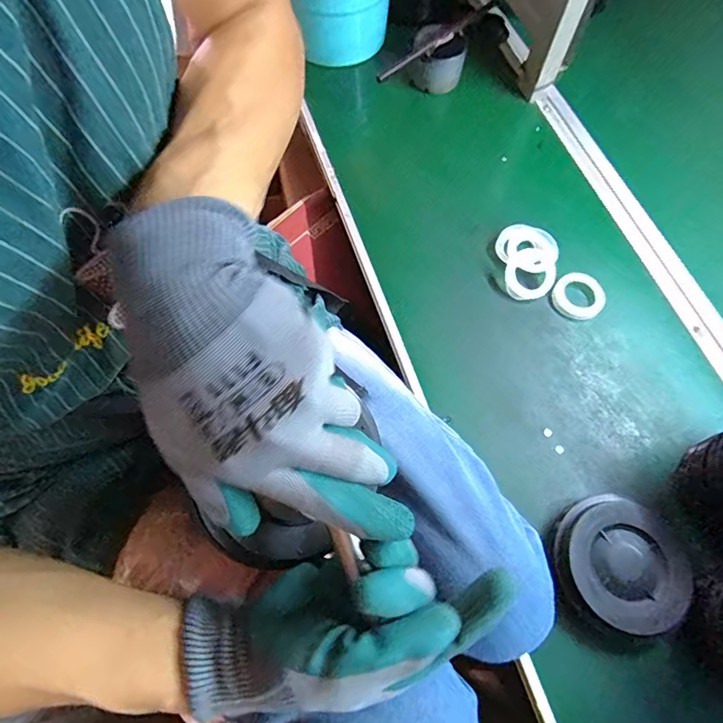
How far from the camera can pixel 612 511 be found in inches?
17.37

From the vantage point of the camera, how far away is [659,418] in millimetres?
499

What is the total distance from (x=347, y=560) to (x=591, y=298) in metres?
0.448

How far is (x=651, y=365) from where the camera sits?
524 mm

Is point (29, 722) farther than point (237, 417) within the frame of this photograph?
Yes

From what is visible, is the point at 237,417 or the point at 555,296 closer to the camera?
the point at 237,417

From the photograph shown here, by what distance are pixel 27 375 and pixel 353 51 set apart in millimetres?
718

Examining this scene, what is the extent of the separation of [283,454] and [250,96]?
198mm

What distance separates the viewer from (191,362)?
7.77 inches

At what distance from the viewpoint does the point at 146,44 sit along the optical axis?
0.195 m

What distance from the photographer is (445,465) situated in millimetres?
364

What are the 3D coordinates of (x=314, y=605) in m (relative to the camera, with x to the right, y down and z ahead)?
(-0.028, 0.146, 0.276)

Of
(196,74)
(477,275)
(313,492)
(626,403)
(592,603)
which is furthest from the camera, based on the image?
(477,275)

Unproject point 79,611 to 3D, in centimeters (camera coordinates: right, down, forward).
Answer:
(-15.9, 14.0, 25.9)

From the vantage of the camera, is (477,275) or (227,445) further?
(477,275)

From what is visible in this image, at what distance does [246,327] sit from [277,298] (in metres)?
0.021

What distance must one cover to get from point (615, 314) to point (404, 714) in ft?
1.568

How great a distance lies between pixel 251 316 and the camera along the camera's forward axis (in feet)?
0.647

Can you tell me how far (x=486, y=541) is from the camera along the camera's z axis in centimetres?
32.7

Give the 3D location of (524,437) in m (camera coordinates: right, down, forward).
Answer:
(0.175, 0.082, 0.496)

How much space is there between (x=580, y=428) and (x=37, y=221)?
499 millimetres

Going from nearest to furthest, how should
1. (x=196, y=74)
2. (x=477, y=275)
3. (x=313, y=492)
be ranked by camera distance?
(x=313, y=492)
(x=196, y=74)
(x=477, y=275)

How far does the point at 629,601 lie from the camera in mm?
408
